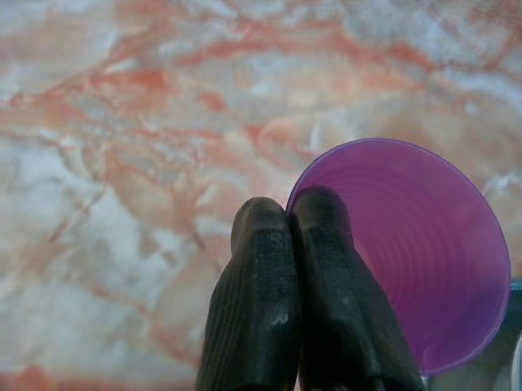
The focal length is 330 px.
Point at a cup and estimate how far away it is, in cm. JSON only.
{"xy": [424, 253], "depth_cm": 13.4}
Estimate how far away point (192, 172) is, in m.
0.238
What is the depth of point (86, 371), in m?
0.162
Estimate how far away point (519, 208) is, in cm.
28.5
